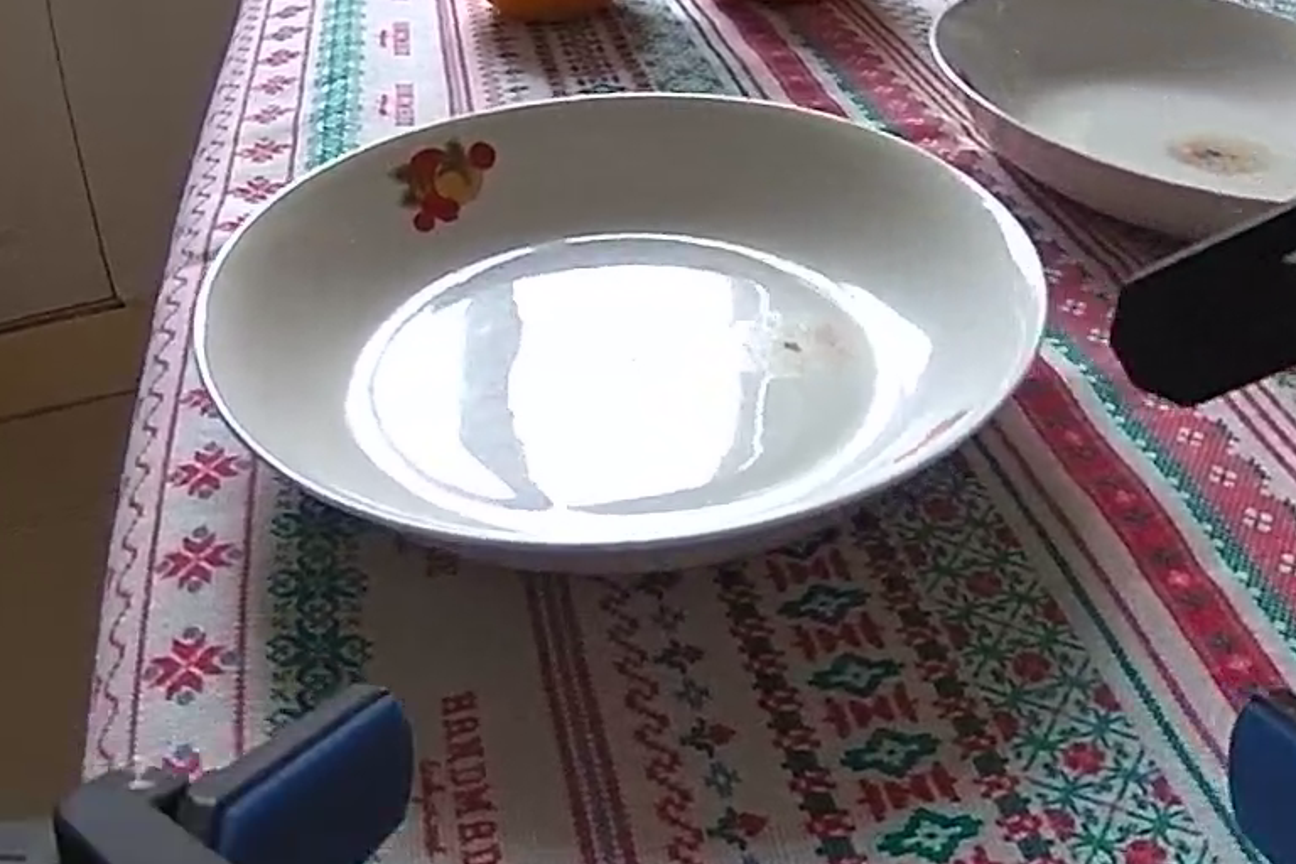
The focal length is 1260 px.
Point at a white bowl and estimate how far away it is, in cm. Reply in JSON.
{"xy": [569, 329], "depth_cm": 29.3}
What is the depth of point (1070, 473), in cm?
26.8
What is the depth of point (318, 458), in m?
0.224
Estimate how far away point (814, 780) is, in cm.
19.9
